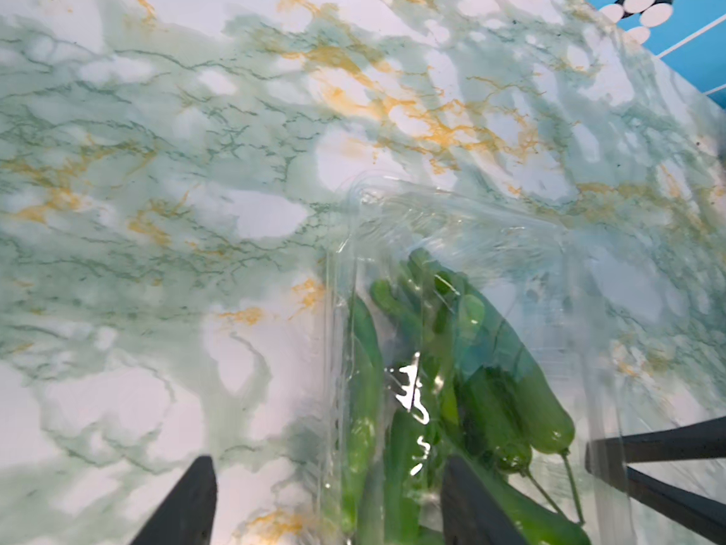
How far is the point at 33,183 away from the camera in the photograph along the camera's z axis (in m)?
0.157

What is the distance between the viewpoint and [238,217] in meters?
0.199

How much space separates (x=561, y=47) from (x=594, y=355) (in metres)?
0.239

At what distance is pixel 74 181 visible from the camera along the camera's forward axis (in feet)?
0.542

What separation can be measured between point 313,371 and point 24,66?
18.0cm

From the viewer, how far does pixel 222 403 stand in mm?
183

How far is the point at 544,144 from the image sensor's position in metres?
0.330

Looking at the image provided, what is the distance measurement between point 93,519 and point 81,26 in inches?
7.63

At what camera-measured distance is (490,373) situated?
210 millimetres

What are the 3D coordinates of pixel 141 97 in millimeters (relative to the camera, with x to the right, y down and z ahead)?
(-104, -77, 184)

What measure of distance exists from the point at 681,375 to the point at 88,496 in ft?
1.313

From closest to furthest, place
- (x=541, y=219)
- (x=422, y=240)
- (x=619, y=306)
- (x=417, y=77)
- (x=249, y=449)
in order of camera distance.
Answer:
(x=249, y=449), (x=422, y=240), (x=417, y=77), (x=541, y=219), (x=619, y=306)

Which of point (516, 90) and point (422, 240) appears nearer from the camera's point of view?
point (422, 240)

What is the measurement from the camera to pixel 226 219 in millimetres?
196

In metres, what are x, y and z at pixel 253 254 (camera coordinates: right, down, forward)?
(-0.053, -0.009, 0.201)

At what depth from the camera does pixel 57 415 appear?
151 millimetres

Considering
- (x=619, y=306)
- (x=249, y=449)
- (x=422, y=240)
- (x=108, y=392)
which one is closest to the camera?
(x=108, y=392)

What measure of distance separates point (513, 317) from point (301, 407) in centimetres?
14.9

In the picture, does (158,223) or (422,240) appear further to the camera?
(422,240)

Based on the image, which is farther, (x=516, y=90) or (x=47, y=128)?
(x=516, y=90)

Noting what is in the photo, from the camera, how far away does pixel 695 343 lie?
0.379 metres

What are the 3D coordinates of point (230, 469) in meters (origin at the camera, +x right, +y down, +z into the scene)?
(-0.056, 0.077, 0.181)

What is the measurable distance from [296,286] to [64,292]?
0.326 ft
